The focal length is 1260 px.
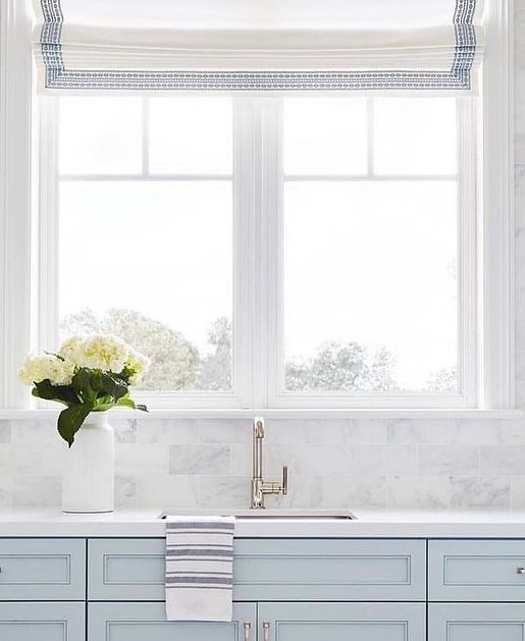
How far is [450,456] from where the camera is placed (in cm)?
375

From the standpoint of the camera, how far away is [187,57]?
12.3 feet

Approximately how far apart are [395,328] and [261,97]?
2.68 ft

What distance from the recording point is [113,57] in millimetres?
3763

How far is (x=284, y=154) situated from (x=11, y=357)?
3.37ft

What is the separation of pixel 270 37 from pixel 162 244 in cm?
71

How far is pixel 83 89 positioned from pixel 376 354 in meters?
1.20

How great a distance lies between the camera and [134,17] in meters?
3.77

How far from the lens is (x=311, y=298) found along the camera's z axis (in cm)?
387

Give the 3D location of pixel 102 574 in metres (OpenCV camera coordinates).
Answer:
(-0.40, 0.64, 3.21)

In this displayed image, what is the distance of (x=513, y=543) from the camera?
3.23 m

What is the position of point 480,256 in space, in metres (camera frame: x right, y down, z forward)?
(0.66, -0.19, 3.81)

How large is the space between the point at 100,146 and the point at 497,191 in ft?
4.00

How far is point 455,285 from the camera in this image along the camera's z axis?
3868 millimetres

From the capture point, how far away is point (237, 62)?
3768 millimetres

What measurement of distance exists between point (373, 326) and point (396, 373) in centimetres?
16

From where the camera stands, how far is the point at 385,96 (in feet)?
12.5

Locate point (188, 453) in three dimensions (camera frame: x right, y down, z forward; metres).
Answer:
(-0.22, 0.39, 3.74)
